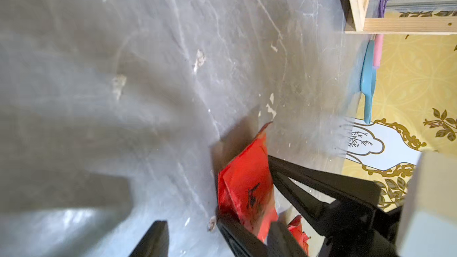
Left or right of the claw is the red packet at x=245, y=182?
right

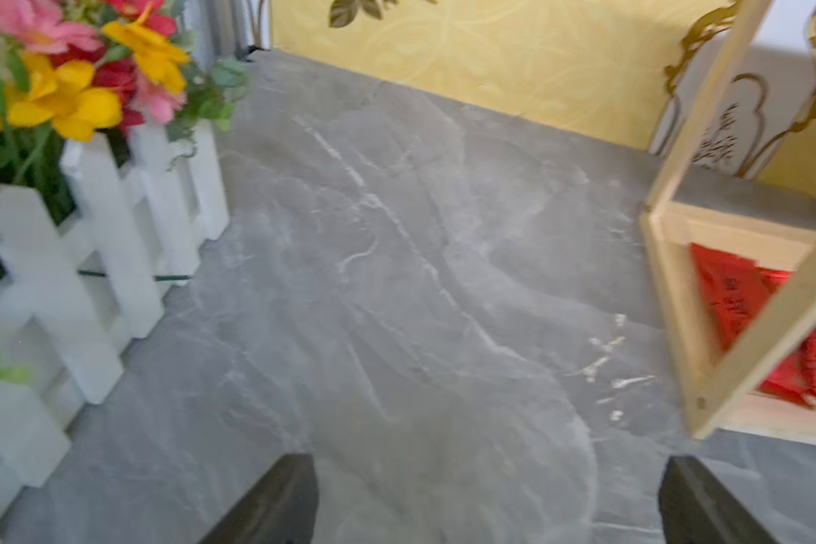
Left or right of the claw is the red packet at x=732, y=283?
right

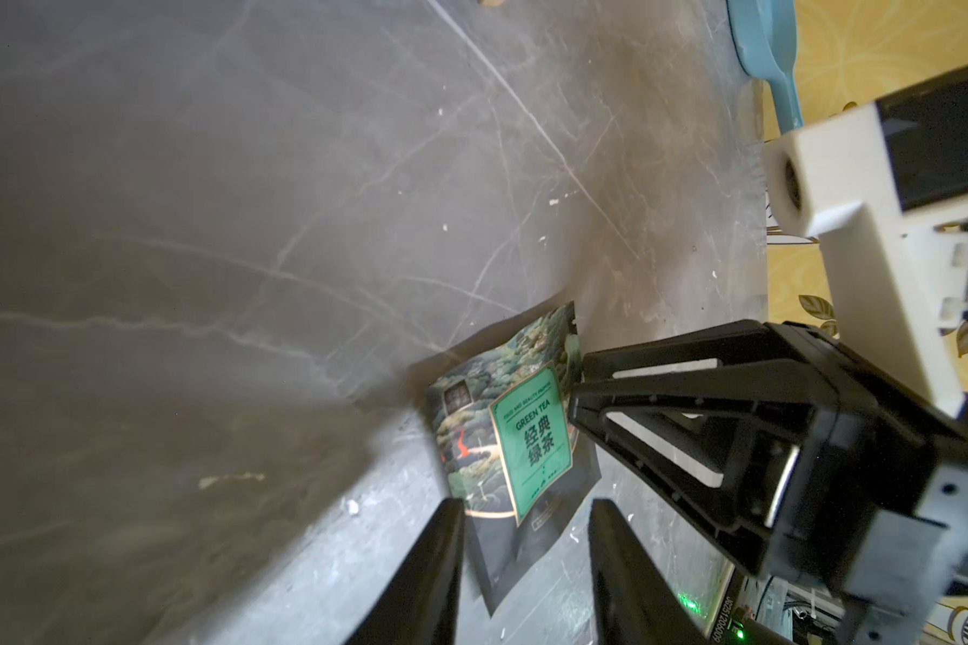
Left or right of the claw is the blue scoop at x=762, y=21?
right

